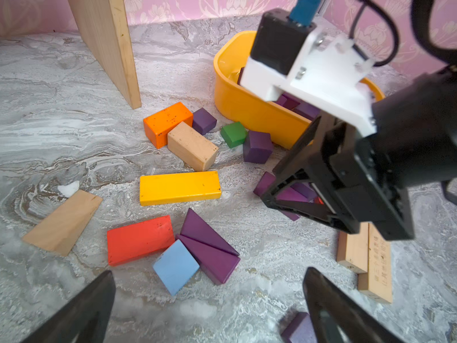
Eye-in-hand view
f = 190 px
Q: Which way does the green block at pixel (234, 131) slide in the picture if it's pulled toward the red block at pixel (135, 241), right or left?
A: left
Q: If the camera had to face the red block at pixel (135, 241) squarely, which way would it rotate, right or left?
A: left
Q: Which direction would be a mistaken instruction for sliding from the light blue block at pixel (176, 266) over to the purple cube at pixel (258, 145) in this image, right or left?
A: left
